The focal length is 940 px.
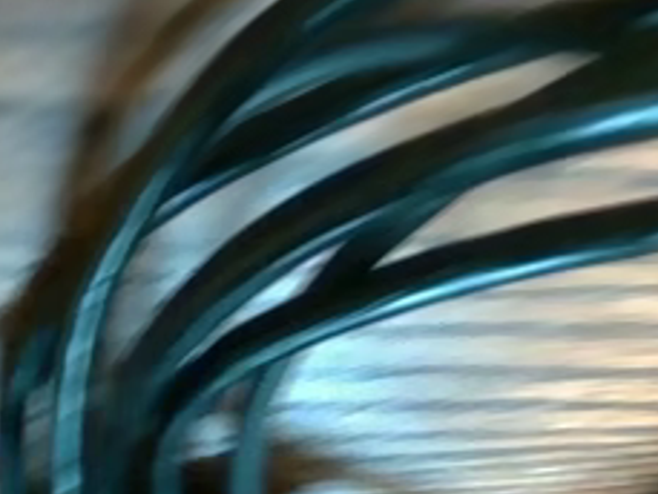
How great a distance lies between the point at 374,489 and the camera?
0.438 ft

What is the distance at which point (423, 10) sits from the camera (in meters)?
0.10

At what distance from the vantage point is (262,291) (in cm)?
9.5

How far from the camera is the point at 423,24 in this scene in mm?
95

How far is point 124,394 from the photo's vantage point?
0.10m

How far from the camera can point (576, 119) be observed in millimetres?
85

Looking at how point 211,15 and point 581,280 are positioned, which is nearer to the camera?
point 211,15

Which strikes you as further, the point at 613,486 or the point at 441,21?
the point at 613,486

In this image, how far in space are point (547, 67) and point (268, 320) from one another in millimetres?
40

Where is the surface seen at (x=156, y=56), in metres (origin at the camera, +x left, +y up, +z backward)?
(0.017, 0.019, -0.096)

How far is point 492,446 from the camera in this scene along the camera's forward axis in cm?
13.3

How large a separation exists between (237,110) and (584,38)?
0.04 meters

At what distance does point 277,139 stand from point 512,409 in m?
0.06

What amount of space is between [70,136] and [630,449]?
0.303ft

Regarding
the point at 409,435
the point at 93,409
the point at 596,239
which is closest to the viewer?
the point at 596,239

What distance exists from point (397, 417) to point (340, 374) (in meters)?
0.01

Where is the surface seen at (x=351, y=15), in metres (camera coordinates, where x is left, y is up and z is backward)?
(-0.002, 0.022, -0.094)

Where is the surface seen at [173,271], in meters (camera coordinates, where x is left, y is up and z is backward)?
(0.018, -0.003, -0.107)

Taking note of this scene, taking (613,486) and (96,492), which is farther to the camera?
(613,486)

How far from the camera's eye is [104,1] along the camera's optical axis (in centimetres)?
9.2

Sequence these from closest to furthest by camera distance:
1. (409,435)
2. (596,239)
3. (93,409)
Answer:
(596,239) → (93,409) → (409,435)

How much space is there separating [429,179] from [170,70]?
0.03 metres

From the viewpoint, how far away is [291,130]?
9.7cm
